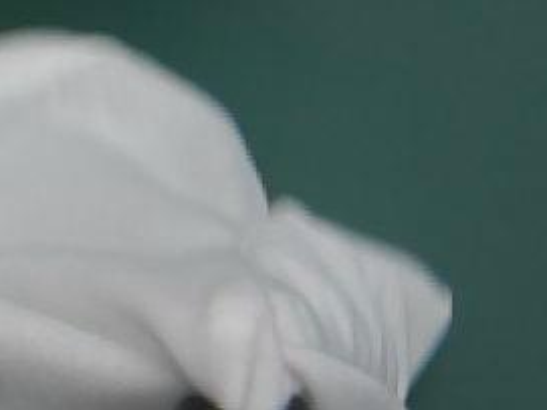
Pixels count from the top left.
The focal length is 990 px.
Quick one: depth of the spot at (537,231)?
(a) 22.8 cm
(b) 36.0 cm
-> b
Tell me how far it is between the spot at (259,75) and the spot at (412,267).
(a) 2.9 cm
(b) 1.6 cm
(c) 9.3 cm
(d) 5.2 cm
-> c
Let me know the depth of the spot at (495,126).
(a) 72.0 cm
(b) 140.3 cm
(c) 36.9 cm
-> c
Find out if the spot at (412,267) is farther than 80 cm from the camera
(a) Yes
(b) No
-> b
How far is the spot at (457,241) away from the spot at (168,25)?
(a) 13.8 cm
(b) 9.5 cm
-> a
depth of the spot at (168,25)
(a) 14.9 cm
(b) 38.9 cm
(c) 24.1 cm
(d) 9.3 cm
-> b
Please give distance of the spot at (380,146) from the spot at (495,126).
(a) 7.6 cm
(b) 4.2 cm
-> b
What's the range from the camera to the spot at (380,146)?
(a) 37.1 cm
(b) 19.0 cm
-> a
